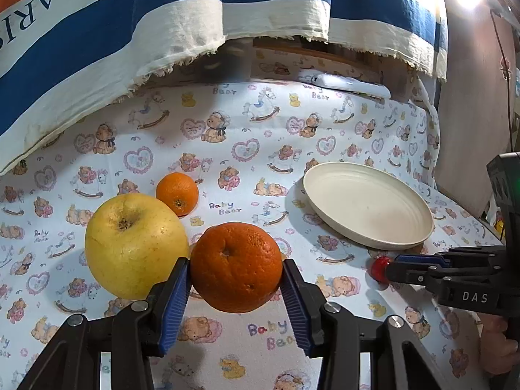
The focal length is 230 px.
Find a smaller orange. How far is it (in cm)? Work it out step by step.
Pixel: (178, 192)
Edges: (162, 178), (195, 206)
Apparent size = sqrt((195 - 162)**2 + (206 - 178)**2) = 43 px
Physical size ~ 4.9 cm
Depth = focal length * physical size / apparent size = 230 * 4.9 / 43 = 26.2 cm
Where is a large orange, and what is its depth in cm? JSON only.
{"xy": [235, 262], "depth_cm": 10.3}
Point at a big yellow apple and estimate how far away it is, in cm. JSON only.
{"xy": [135, 239], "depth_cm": 13.8}
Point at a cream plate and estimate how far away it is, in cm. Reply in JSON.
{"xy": [366, 204], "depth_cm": 27.7}
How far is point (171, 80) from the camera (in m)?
0.287
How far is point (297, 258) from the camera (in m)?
0.212
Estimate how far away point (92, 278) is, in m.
0.185
